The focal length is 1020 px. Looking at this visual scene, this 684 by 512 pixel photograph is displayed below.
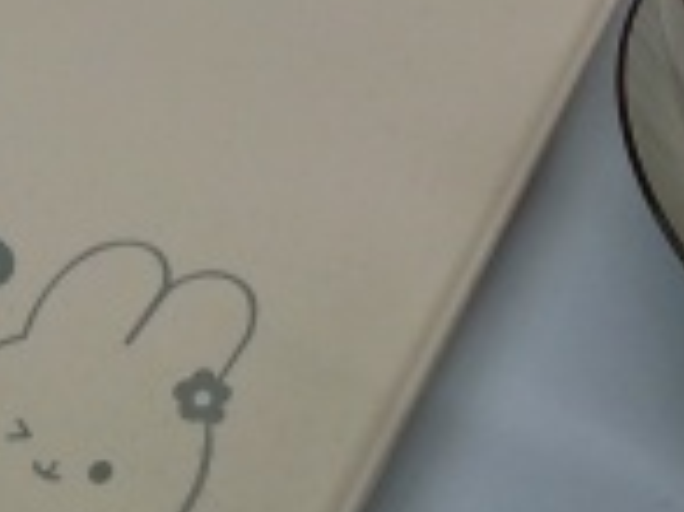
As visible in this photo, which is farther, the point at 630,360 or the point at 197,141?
the point at 197,141

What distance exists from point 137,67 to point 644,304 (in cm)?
14.0

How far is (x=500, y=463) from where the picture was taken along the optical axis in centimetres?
19.1

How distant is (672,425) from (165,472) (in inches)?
3.72

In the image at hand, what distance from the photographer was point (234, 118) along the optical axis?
0.25 meters

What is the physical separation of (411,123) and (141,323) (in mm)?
78

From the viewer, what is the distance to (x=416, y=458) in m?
0.19

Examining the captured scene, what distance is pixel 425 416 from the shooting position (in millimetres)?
198

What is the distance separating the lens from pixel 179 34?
10.48 inches

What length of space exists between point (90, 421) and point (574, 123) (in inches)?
4.98

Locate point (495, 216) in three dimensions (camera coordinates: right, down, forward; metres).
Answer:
(0.032, -0.009, 0.210)

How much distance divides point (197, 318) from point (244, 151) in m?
0.05

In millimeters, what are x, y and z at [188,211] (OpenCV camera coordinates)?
(-35, -10, 230)

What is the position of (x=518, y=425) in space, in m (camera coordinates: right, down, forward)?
(0.033, 0.031, 0.195)

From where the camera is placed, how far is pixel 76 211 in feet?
0.77

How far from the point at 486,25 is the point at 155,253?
10.3cm

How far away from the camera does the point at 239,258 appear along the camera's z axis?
0.726 feet

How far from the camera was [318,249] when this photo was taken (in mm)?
220

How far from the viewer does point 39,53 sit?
10.53 inches
